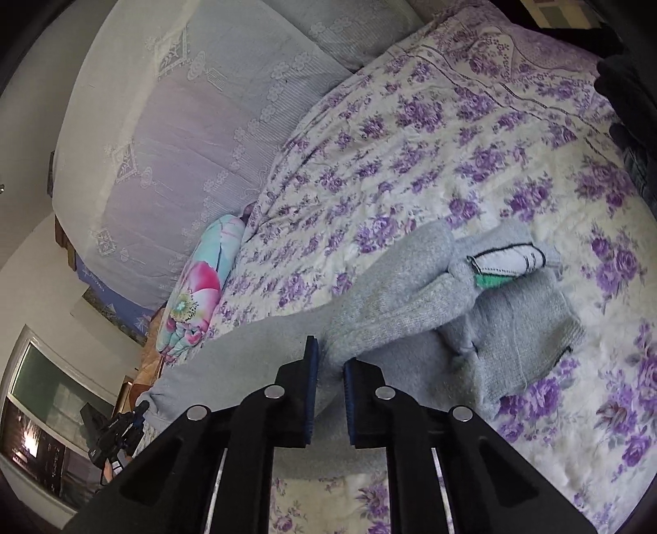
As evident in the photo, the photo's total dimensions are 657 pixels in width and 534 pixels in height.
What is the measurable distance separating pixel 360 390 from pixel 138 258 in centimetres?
121.7

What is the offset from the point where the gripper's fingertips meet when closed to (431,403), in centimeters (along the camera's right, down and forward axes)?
(5.3, 3.0, -1.2)

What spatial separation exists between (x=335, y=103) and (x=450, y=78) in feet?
0.873

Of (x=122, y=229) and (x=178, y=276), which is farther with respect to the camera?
(x=178, y=276)

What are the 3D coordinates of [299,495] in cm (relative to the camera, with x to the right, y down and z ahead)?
(-2.6, 18.1, 15.5)

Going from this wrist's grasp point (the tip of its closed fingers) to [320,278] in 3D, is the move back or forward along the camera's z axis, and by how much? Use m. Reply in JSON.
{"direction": "forward", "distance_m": 0.210}

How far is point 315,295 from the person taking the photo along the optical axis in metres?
0.327

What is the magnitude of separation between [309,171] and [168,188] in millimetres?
547

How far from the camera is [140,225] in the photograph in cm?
79.9

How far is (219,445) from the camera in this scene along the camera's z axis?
0.061 metres

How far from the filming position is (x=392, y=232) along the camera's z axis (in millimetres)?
284

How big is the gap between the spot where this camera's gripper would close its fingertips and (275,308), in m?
0.271

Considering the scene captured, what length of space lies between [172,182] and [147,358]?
27.37 inches

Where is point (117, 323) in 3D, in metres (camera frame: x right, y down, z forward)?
(-1.597, 0.328, 1.383)

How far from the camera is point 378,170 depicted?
397 mm

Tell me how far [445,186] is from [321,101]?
0.433 metres

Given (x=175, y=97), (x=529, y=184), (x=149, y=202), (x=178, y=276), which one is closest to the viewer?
(x=529, y=184)

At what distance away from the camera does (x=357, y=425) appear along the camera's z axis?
6.6 centimetres

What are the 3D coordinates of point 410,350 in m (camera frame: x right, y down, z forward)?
(0.045, 0.039, 0.132)

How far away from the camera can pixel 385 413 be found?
0.229 feet

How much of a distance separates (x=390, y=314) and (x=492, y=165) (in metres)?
0.226

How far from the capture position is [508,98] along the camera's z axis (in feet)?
0.756

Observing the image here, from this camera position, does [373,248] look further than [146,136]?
No

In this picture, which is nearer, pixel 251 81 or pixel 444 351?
pixel 444 351

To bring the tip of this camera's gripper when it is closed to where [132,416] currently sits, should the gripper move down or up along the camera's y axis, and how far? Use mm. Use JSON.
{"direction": "down", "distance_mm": 214}

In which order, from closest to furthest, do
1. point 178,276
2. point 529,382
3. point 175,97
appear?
point 529,382, point 175,97, point 178,276

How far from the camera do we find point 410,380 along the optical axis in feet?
0.412
